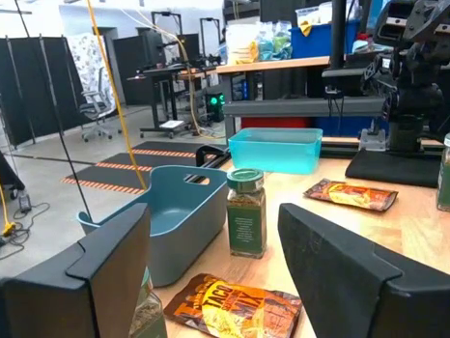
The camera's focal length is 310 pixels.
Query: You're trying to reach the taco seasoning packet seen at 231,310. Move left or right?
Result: right
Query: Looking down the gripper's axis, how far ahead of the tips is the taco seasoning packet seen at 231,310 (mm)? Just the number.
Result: 138
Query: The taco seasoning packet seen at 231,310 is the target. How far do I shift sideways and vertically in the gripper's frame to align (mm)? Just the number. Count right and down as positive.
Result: 34, 176
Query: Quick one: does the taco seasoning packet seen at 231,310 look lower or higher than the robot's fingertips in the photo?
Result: lower
